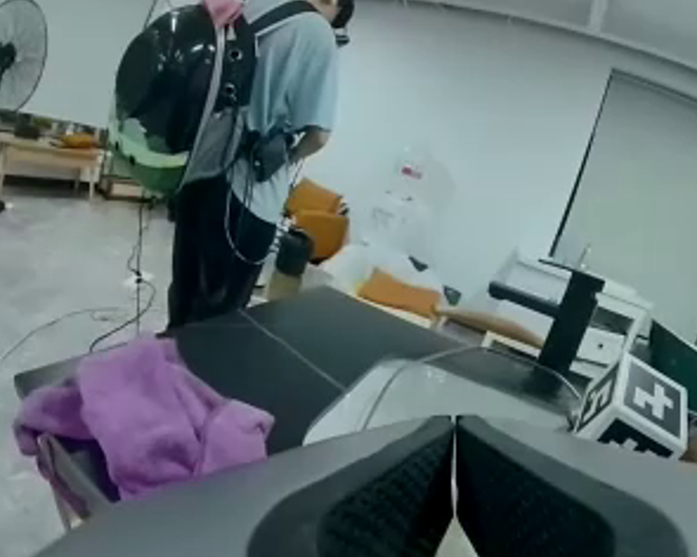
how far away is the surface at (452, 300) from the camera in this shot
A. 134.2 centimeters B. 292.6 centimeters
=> B
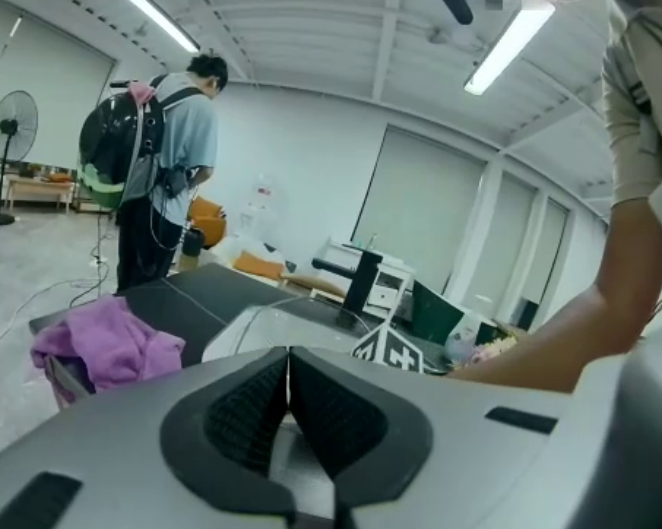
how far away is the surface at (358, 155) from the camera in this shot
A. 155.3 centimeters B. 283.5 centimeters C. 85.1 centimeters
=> B
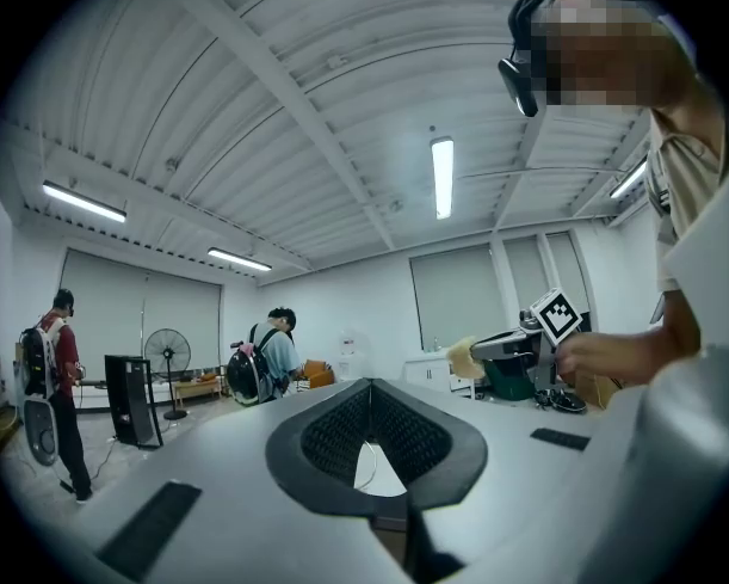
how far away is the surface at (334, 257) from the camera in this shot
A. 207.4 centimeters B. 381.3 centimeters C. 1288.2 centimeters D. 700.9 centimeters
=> B
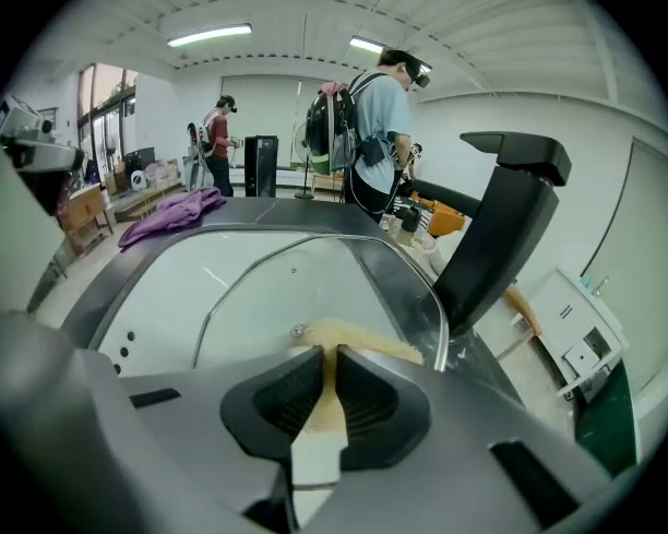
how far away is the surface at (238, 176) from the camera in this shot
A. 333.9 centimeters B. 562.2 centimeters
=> A
